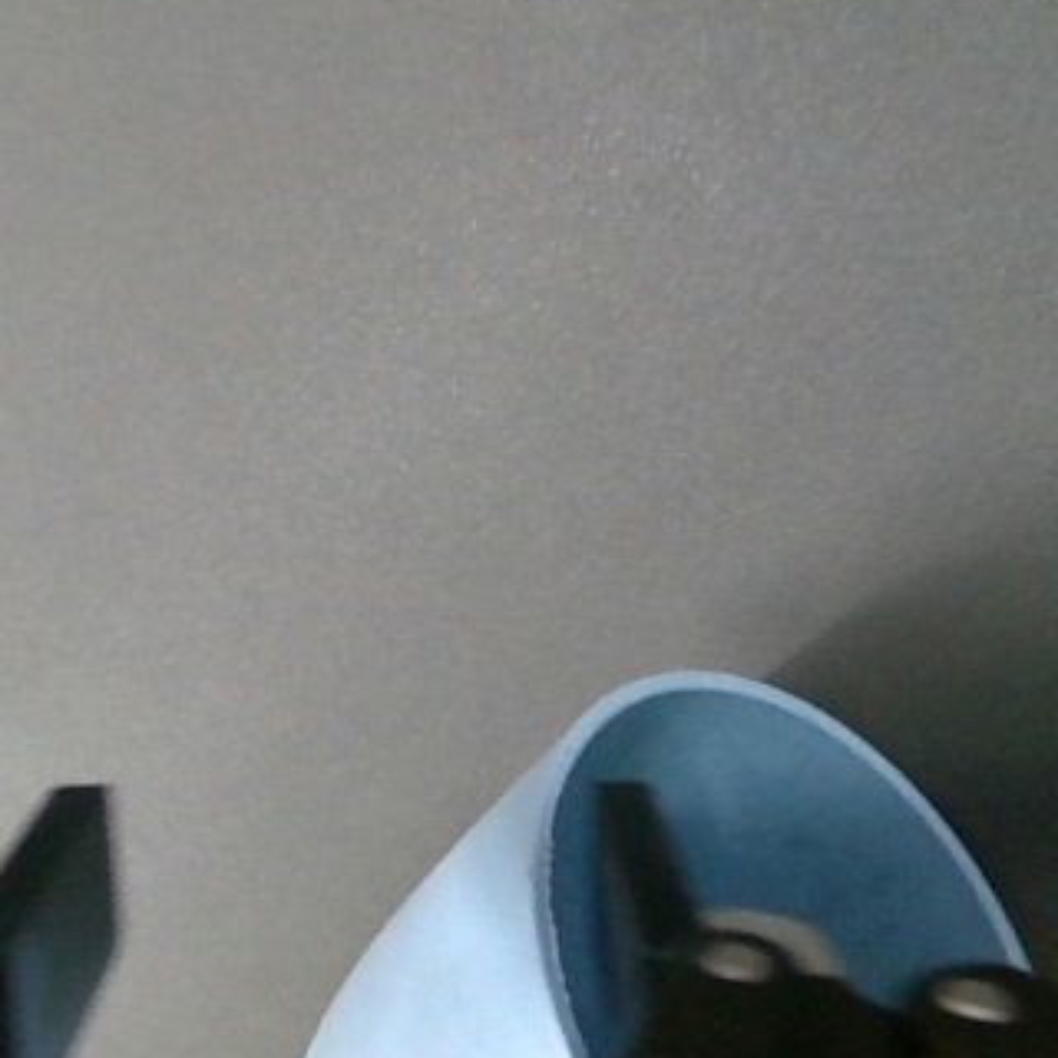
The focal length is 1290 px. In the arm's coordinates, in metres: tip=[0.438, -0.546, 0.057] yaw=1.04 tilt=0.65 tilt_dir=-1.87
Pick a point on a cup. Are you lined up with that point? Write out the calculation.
Cup: pixel (457, 1029)
Where the gripper would land if lowered vertically: (464, 814)
Error right in the picture ≈ 0.017 m
Error up in the picture ≈ -0.012 m
Picture right, in the arm's axes = (cos(yaw), sin(yaw)) = (cos(1.04), sin(1.04)) = (0.506, 0.862)
Picture up, in the arm's axes = (-sin(yaw), cos(yaw)) = (-0.862, 0.506)
Move = error right * picture right + error up * picture up = 0.017 * (0.506, 0.862) + (-0.012) * (-0.862, 0.506) = (0.019, 0.009) m
New position = tip + move = (0.438, -0.546) + (0.019, 0.009) = (0.457, -0.537) m
Distance to move = sqrt(0.019^2 + 0.009^2) = 0.021 m
Lined up (within 0.02 m)? 0.021 >= 0.02, so no
